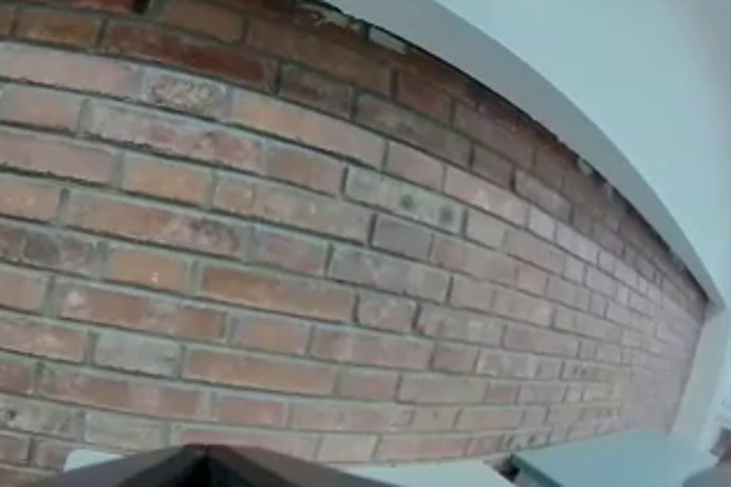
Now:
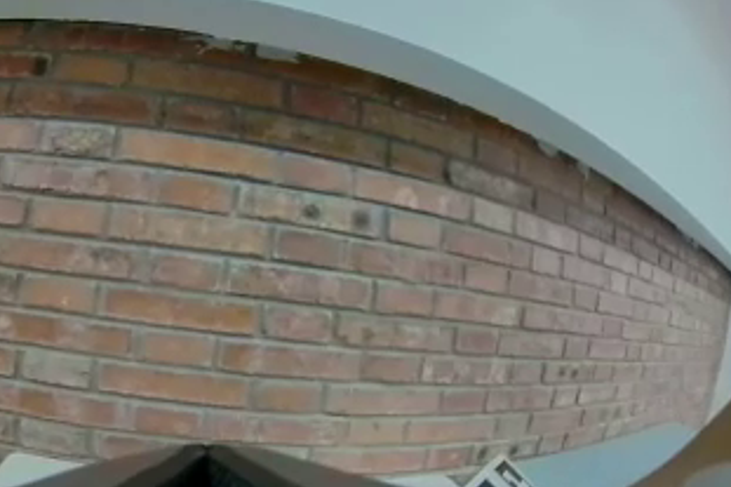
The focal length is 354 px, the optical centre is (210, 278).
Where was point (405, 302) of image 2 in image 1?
[472, 298]
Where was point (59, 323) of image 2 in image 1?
[146, 302]
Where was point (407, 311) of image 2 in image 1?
[473, 307]
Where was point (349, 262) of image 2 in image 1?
[433, 256]
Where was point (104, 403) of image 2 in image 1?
[188, 393]
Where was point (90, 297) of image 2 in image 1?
[185, 274]
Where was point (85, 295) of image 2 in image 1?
[180, 271]
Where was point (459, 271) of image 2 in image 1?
[513, 273]
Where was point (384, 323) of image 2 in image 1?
[454, 316]
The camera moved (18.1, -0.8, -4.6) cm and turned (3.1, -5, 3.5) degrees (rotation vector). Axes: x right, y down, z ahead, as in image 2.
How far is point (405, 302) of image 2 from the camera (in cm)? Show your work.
Same point in image 1: (472, 298)
Lens distortion: too large to triangulate
Depth ≈ 53.4 cm
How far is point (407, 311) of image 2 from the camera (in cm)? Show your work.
Same point in image 1: (473, 307)
Lens distortion: too large to triangulate
Depth ≈ 53.6 cm
